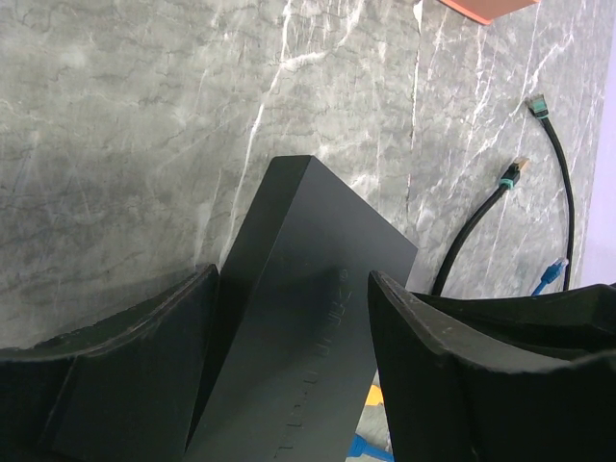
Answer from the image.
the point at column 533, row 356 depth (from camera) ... 71 millimeters
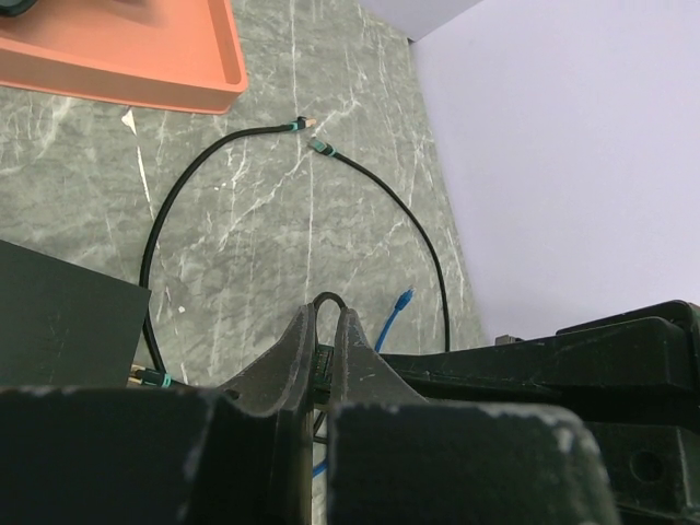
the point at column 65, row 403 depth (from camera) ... 34 millimeters
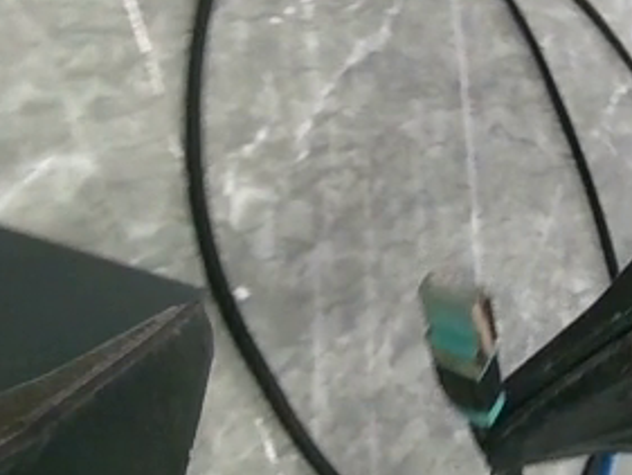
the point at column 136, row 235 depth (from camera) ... 300 millimeters
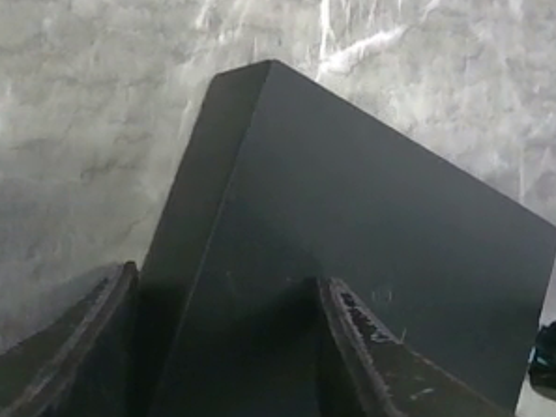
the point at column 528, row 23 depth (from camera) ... 224 millimeters
